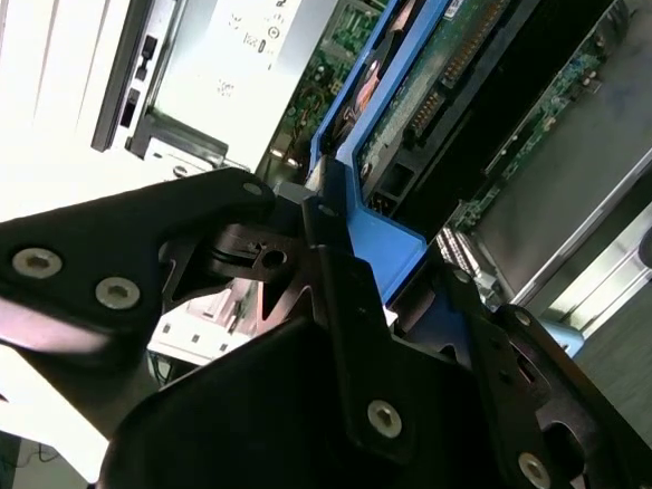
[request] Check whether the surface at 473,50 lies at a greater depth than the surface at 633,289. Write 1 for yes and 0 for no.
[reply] 0
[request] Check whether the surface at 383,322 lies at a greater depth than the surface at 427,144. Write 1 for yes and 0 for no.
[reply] 0
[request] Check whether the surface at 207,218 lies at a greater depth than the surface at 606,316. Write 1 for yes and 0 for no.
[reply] 0
